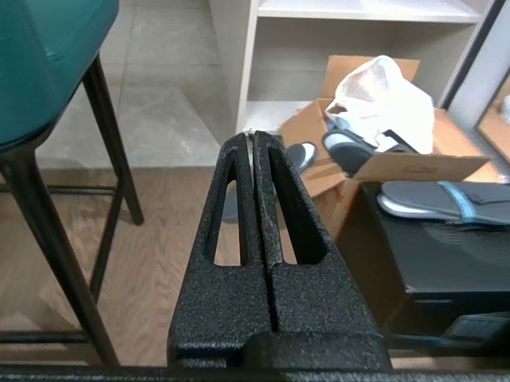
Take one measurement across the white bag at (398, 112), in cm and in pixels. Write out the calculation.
True size ≈ 23.3 cm
Opposite edges: (342, 80), (432, 131)
Size in the image = √((432 - 342)² + (131 - 80)²) = 103 px
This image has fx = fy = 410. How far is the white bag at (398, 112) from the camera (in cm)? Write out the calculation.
Distance = focal length · true size / size in the image = 410 · 23.3 / 103 = 92.7 cm
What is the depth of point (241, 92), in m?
1.02
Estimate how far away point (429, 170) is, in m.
0.77
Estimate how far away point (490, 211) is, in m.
0.71
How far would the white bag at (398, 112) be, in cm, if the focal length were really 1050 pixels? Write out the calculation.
Distance = focal length · true size / size in the image = 1050 · 23.3 / 103 = 237.5 cm
